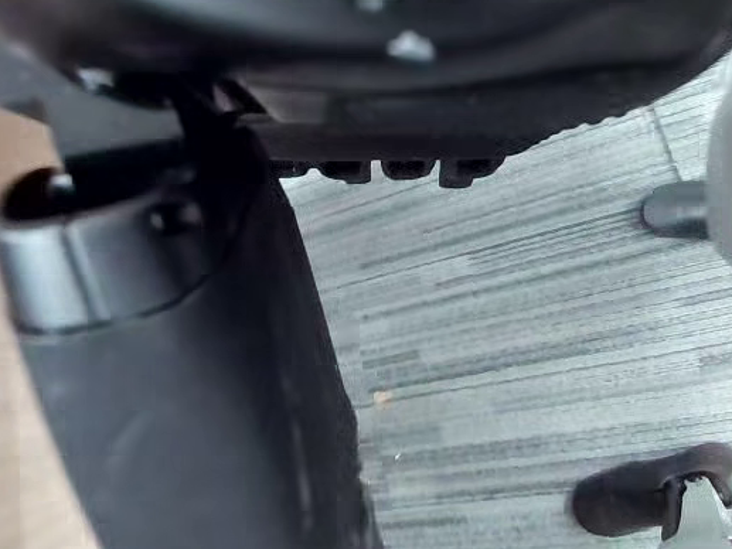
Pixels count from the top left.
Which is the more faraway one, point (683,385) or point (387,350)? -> point (387,350)
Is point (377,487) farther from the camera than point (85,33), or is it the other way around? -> point (377,487)
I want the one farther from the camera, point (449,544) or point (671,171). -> point (449,544)
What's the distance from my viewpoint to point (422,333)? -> 621 mm
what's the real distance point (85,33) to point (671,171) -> 624 mm
